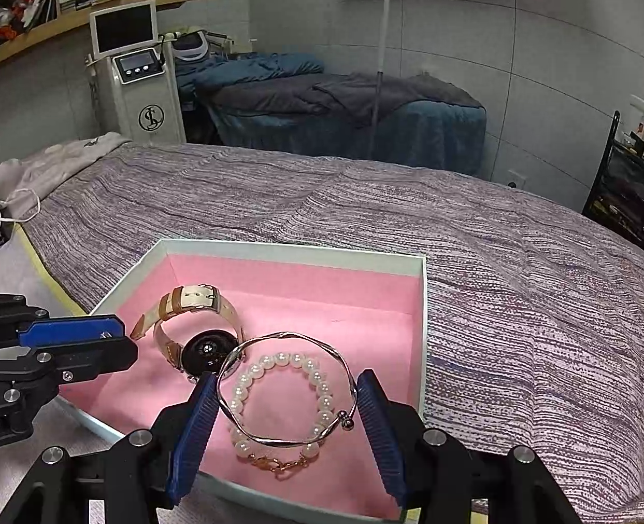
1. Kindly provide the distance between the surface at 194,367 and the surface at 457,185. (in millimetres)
Best guess: 369 millimetres.
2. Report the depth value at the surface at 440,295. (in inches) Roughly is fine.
The surface at 440,295 sits about 9 inches away.
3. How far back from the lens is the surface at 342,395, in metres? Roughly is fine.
The surface at 342,395 sits about 0.17 metres away.
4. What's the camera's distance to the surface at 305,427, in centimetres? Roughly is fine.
I'd say 15 centimetres.
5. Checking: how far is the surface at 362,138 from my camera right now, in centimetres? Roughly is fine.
86 centimetres or so.
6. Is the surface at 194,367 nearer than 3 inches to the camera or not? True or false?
False
